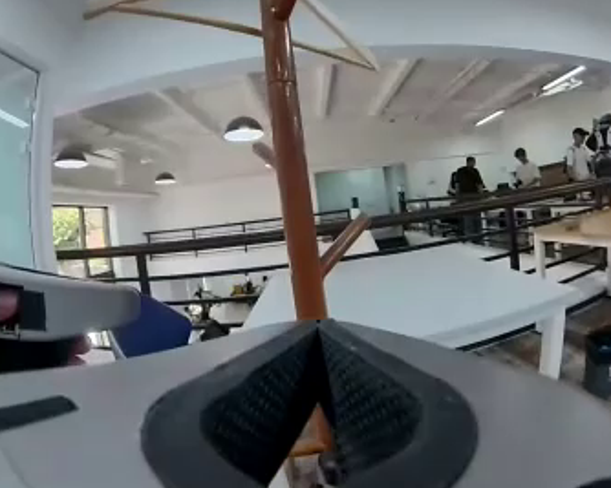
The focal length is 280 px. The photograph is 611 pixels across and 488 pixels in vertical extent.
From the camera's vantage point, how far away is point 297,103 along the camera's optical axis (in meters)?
0.259

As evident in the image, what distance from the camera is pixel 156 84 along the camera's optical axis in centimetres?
164.9

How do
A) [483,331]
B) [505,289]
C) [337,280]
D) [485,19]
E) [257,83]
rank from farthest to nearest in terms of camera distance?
[257,83]
[485,19]
[337,280]
[505,289]
[483,331]

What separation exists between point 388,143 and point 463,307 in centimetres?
620.9

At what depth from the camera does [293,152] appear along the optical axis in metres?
0.259

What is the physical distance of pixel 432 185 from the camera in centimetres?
591.2

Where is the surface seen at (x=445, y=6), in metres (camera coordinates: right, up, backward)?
(1.068, 1.752, -1.452)

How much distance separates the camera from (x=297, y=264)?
10.81 inches

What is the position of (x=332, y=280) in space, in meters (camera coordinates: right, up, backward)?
(0.121, -0.170, -1.287)

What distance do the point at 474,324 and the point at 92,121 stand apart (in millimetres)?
5864

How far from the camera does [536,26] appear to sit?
1421 millimetres

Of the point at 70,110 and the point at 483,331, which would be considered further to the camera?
the point at 70,110

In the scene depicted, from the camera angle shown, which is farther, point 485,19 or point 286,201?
point 485,19

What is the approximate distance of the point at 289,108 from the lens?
254mm

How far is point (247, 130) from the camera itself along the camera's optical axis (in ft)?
10.151

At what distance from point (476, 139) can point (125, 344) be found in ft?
23.309

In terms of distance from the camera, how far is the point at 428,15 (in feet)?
4.804

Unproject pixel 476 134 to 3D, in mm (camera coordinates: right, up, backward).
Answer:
(4062, 2455, -5496)

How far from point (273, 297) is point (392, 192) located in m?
6.071

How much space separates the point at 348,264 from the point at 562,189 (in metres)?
1.831

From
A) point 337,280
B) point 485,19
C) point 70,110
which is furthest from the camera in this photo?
point 70,110

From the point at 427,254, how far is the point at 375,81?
479.2 centimetres

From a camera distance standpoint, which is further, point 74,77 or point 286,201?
point 74,77
